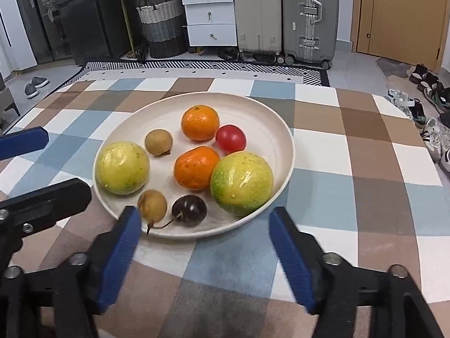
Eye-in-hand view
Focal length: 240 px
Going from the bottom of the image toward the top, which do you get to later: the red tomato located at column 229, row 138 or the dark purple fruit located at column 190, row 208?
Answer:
the red tomato
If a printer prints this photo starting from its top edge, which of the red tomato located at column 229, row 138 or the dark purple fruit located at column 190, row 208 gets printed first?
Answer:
the red tomato
